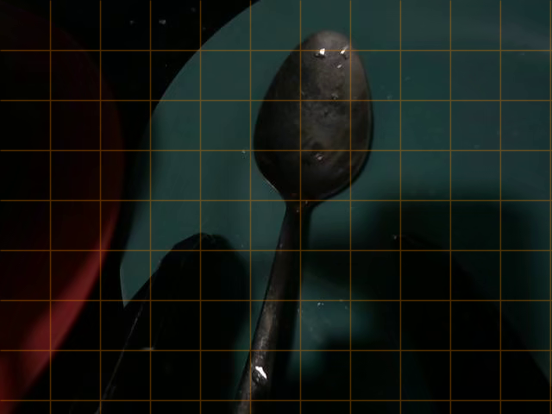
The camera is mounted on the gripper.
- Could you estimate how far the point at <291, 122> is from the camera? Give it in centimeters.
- The camera is 11.6 cm from the point at <291, 122>.
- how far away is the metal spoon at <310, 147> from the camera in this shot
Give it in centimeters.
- Its depth is about 11.0 cm.
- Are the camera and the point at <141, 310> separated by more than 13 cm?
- nope
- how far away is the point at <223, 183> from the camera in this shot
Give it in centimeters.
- Maybe 12.0 cm.
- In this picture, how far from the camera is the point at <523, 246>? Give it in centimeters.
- It's about 9.8 cm away.
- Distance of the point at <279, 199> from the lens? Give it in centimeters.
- About 11.7 cm.
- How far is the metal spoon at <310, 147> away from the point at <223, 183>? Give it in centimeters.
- Looks like 3.2 cm.
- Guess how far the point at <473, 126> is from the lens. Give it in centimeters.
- 11.4 cm from the camera.
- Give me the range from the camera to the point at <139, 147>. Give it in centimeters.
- I'd estimate 12.4 cm.
